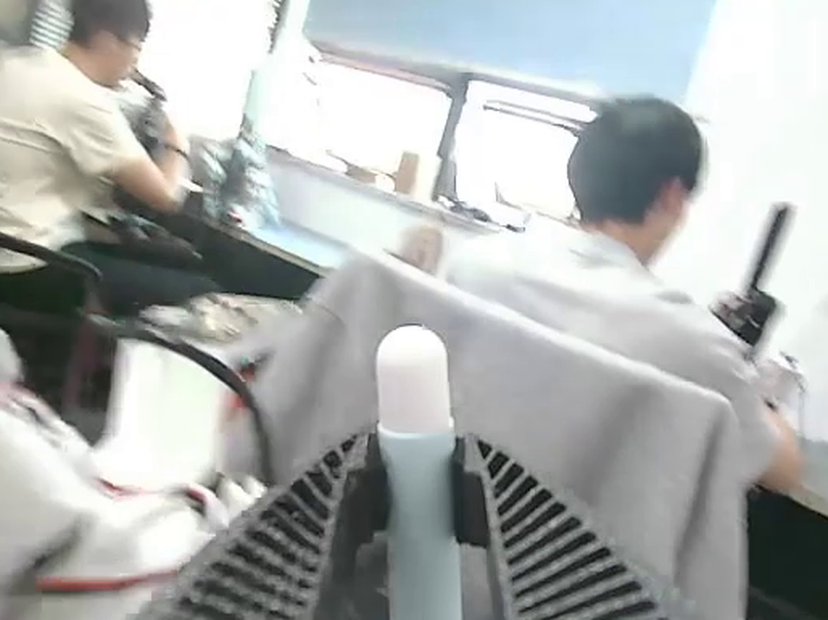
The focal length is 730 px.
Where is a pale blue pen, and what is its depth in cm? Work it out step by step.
Pixel: (421, 590)
Edge pixels: (388, 524), (451, 521)
Apparent span = sqrt((451 - 388)^2 + (524 - 521)^2) = 63 px
Physical span ≈ 1.1 cm
Distance from the camera = focal length * physical span / apparent span = 730 * 1.1 / 63 = 12.7 cm
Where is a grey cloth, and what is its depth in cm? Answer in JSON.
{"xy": [571, 380], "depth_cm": 76.1}
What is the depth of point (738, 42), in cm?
238.1
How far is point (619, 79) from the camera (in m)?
2.650
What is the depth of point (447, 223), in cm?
313.5
